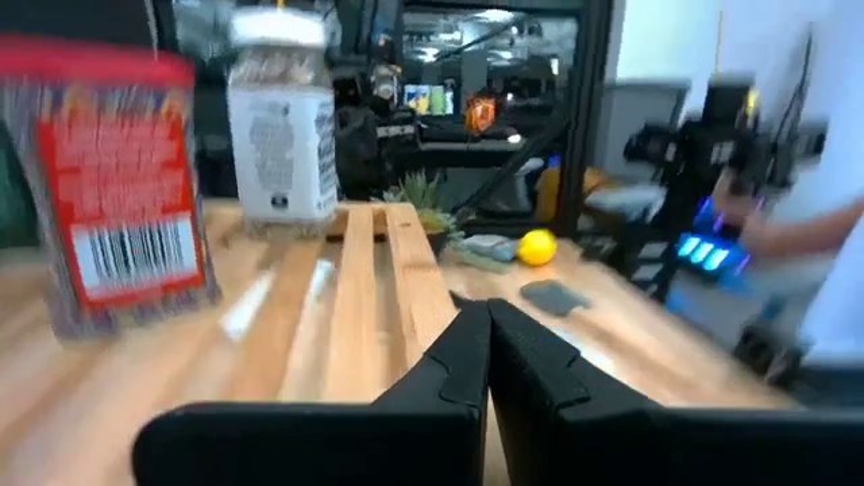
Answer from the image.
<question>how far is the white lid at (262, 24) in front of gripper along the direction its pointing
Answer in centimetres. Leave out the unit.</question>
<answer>12.8</answer>
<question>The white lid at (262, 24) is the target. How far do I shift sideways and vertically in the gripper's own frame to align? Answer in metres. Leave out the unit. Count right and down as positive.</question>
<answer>[-0.091, -0.084]</answer>
